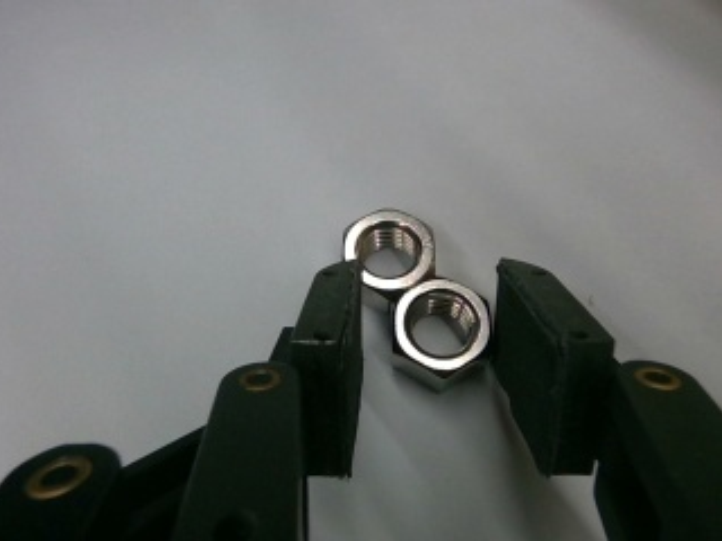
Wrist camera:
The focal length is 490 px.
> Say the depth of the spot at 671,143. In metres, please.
0.131 metres
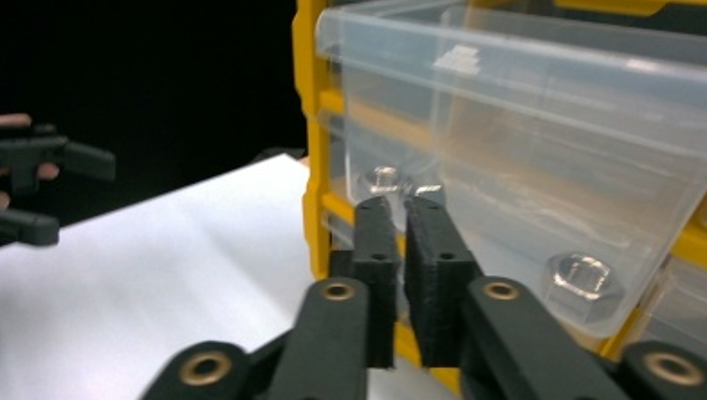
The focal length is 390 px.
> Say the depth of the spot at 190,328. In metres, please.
0.374 metres
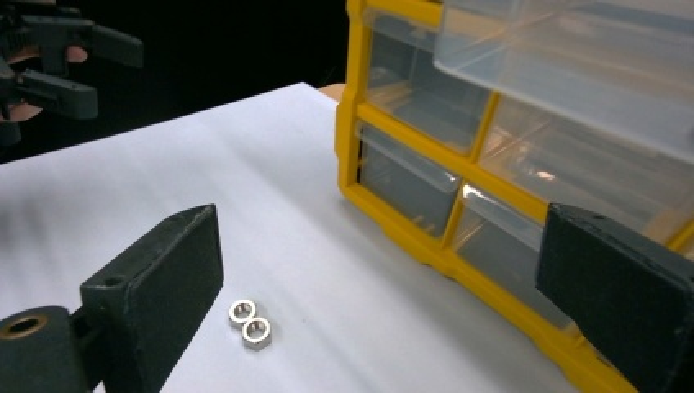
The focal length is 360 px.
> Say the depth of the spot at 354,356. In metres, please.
0.268 metres
